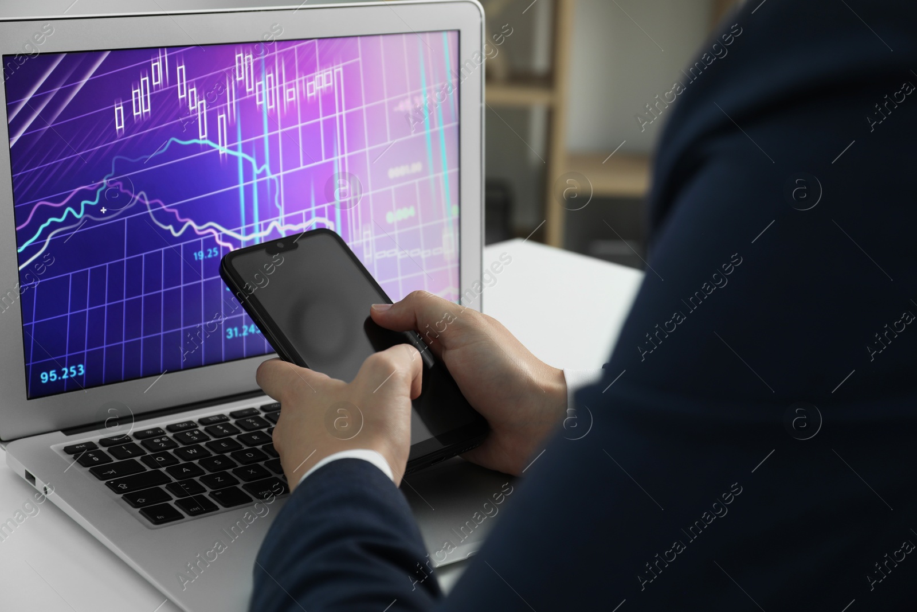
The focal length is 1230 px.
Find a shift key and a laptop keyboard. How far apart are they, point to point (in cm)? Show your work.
Shift key: at (138, 482), depth ≈ 67.8 cm
Laptop keyboard: at (190, 464), depth ≈ 69.7 cm
Offset across the image ≈ 2.5 cm
Depth offset = 69.7 - 67.8 = 1.9 cm
Straight-line distance = sqrt(offset across the image^2 + depth offset^2) = sqrt(2.5^2 + 1.9^2) = 3.1 cm
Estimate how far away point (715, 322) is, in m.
0.421
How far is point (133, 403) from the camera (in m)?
0.759
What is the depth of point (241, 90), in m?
0.767
